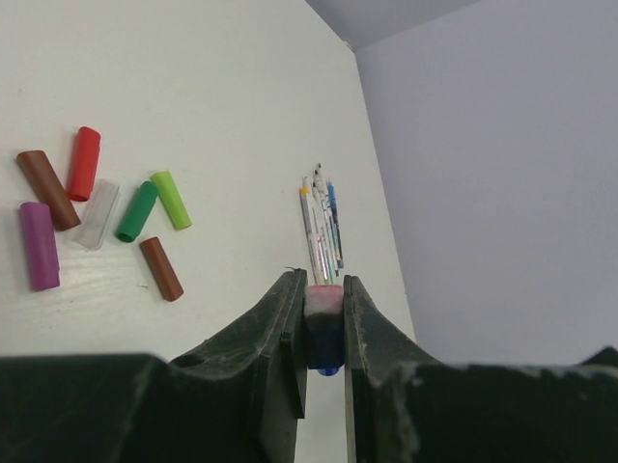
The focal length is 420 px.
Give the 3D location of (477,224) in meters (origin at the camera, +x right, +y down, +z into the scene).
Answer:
(0.314, -0.014, 0.757)

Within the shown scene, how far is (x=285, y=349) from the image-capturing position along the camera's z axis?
0.089 meters

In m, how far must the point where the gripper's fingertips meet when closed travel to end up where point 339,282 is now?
0.371

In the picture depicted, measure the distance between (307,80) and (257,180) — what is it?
238 millimetres

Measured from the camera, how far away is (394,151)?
827mm

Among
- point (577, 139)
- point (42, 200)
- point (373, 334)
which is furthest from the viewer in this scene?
point (577, 139)

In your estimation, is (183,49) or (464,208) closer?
(183,49)

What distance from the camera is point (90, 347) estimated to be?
8.88 inches

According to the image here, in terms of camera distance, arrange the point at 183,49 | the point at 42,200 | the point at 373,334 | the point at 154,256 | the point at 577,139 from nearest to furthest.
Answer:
1. the point at 373,334
2. the point at 42,200
3. the point at 154,256
4. the point at 183,49
5. the point at 577,139

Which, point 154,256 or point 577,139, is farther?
point 577,139

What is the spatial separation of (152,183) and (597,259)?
28.21 inches

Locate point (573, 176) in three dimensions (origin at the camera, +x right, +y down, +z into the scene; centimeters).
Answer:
(45.8, -9.7, 69.2)

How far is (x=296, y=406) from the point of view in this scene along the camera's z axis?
10.7 cm

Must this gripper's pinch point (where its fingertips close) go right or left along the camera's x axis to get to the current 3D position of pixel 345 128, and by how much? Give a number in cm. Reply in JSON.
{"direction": "right", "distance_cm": 5.3}

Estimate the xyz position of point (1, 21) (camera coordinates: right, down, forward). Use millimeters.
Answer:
(-156, -107, 224)

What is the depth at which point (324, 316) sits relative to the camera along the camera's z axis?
11.6cm

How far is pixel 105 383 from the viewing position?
1.32 inches

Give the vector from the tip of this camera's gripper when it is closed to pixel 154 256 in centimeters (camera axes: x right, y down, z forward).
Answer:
(-10.2, -0.3, 11.9)

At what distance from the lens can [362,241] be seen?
24.98 inches

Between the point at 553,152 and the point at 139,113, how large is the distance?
687 mm

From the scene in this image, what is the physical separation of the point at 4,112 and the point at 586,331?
2.661 ft

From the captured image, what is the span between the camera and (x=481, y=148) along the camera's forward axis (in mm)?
758

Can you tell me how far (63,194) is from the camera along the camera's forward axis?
22.3 cm

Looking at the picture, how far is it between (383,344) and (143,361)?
5.5 centimetres

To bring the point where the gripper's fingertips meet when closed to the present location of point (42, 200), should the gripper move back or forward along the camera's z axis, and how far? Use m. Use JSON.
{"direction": "forward", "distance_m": 0.069}

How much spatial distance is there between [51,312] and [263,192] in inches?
8.97

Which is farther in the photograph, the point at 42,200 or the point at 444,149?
the point at 444,149
